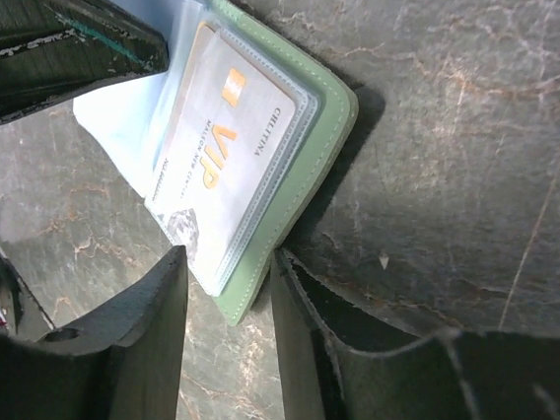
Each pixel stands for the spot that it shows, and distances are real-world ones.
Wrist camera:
The direct distance between pixel (527, 124) and pixel (451, 391) works out to 8.2 centimetres.
Between pixel (30, 143) and pixel (449, 53), the one that comes first in depth is pixel (449, 53).
Along the camera's viewing axis, pixel (527, 124) is 9.8 centimetres out.
Seen from the camera, pixel (193, 136) lies at a depth of 16.1 centimetres.
By my estimate, pixel (70, 76) is 15.6 centimetres from the camera.
